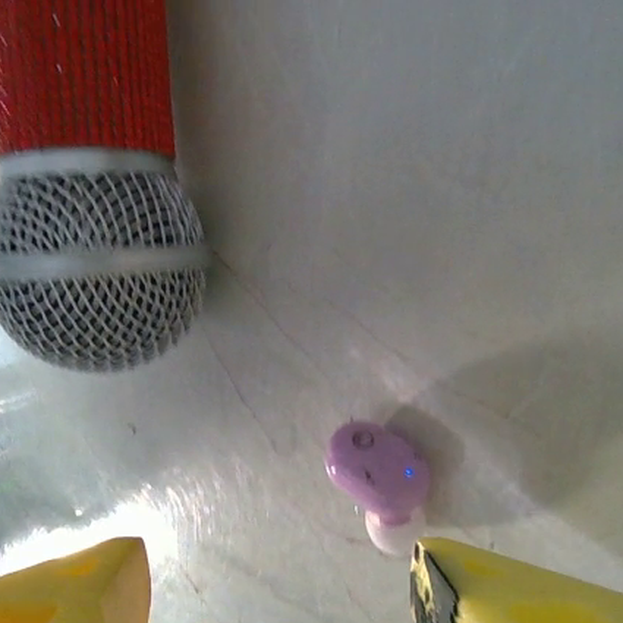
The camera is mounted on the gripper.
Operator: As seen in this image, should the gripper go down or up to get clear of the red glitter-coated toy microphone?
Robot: Down
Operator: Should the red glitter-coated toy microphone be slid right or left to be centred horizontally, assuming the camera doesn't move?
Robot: Right
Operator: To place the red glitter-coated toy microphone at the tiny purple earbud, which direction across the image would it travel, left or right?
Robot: Right
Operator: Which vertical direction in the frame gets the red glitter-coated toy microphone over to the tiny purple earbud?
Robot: Down
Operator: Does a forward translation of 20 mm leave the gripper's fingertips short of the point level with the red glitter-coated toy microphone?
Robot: Yes
